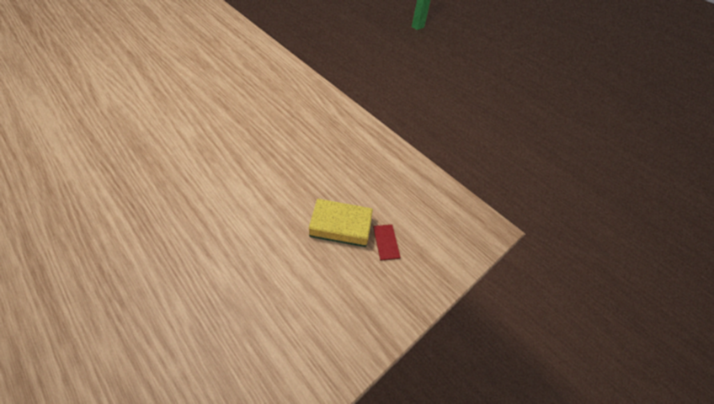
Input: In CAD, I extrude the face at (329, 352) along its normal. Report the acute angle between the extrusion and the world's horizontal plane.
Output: 90°
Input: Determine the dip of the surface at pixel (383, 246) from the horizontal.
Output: 0°
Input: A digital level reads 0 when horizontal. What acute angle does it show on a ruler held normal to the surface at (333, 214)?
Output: 90°
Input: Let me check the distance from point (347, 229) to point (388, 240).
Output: 3 inches
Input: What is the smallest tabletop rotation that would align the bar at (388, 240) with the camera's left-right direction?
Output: 81°
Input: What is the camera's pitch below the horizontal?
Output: 52°
